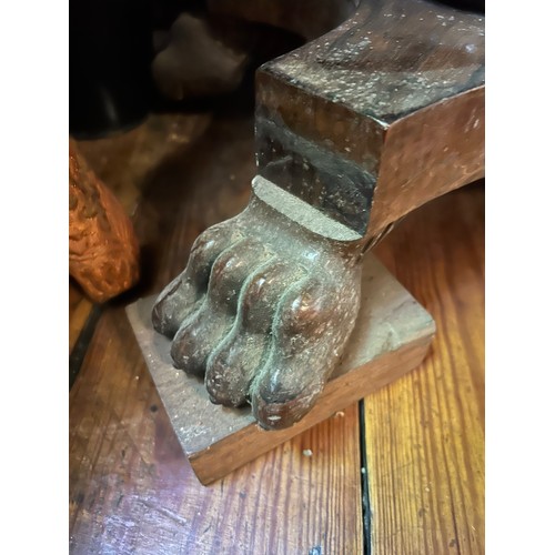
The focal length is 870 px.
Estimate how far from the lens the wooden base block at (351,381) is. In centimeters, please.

38 cm

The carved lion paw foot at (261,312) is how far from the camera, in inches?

13 in

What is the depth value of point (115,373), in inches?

16 in

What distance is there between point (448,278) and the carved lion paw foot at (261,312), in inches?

6 in

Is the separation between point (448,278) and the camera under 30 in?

yes

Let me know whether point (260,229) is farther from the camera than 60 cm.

no

